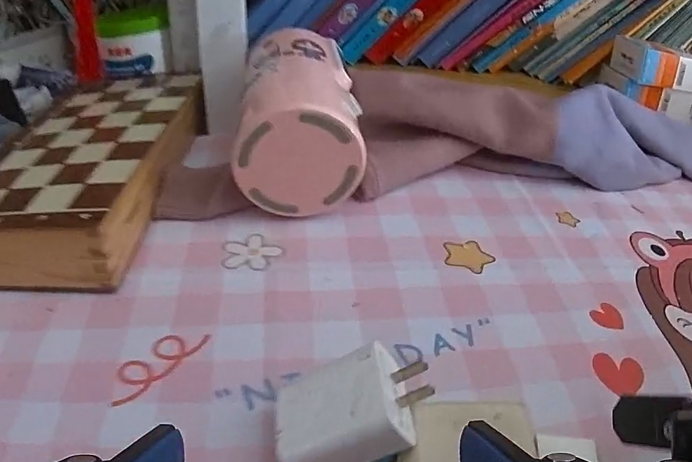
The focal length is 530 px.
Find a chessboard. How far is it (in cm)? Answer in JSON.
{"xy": [70, 185], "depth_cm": 30.6}
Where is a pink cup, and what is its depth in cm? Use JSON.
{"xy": [299, 150], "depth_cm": 31.9}
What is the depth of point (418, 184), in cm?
40.2
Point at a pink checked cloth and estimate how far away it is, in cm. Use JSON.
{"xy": [359, 270], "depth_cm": 32.4}
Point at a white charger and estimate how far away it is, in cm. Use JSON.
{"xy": [341, 425], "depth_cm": 19.6}
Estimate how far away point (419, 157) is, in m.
0.40
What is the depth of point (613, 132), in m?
0.41
